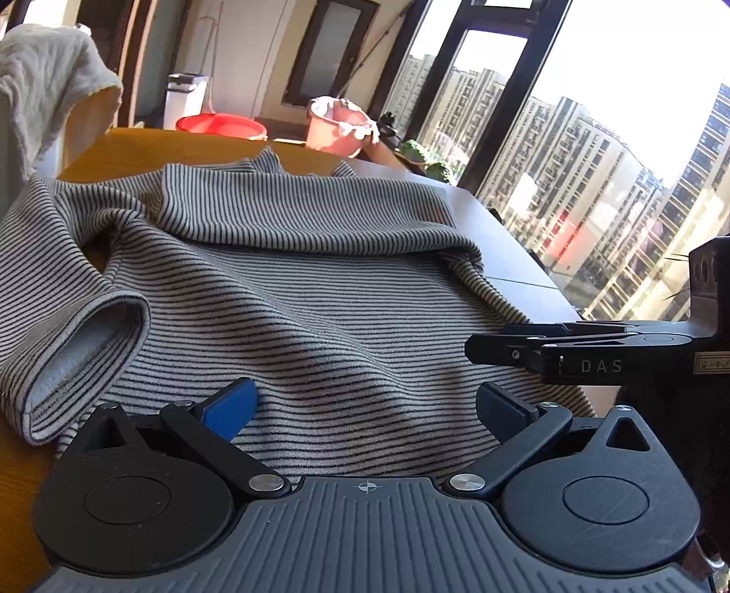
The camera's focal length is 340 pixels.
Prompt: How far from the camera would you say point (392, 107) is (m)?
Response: 2.125 m.

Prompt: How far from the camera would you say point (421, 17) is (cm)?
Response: Roughly 175.6 cm.

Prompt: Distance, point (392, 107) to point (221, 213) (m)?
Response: Straight line: 2.321 m.

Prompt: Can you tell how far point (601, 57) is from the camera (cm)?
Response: Around 76.1 cm.

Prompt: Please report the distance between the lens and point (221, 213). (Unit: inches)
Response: Close to 8.8 in.

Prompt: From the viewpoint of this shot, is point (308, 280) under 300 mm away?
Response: Yep.

